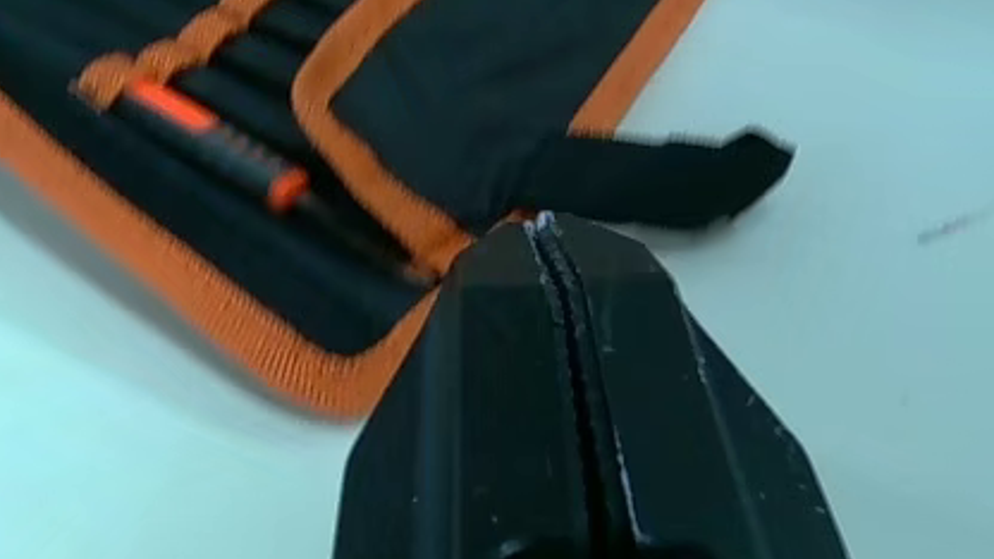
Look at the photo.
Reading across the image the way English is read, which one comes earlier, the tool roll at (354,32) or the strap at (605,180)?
the tool roll
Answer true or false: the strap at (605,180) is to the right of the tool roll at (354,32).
true
